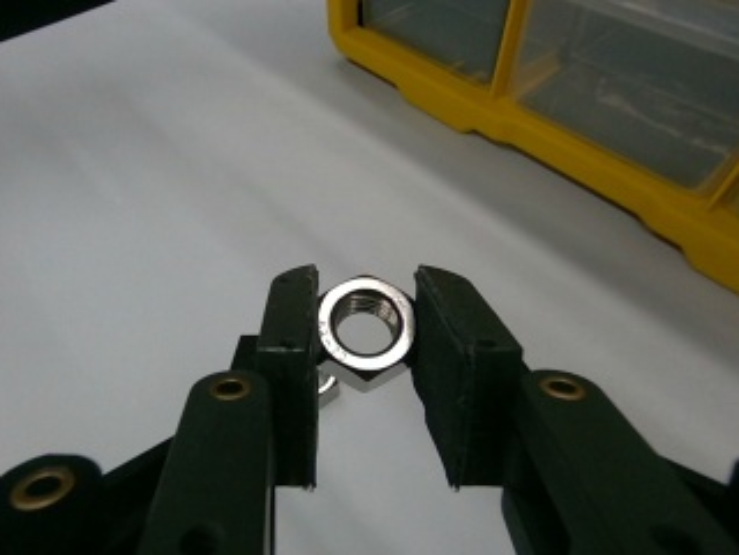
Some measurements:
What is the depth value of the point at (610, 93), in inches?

9.7 in or so.

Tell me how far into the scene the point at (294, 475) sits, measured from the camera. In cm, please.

Estimated at 7.7 cm.

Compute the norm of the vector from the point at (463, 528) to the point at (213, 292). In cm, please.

Approximately 14.6 cm.

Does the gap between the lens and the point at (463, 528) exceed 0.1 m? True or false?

True.

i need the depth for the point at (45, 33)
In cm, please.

39.8 cm or so.

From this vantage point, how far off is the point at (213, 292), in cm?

23.7 cm, roughly.

